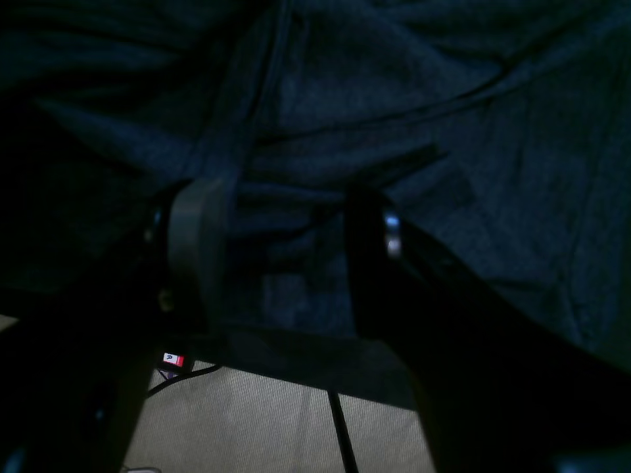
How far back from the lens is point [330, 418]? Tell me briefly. 1.021 metres.
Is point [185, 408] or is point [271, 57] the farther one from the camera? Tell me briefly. Point [185, 408] is the farther one.
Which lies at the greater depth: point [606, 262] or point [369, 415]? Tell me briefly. I'd go with point [369, 415].
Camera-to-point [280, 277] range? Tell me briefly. Roughly 0.154 metres.
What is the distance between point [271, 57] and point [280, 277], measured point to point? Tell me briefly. They're about 0.087 metres apart.
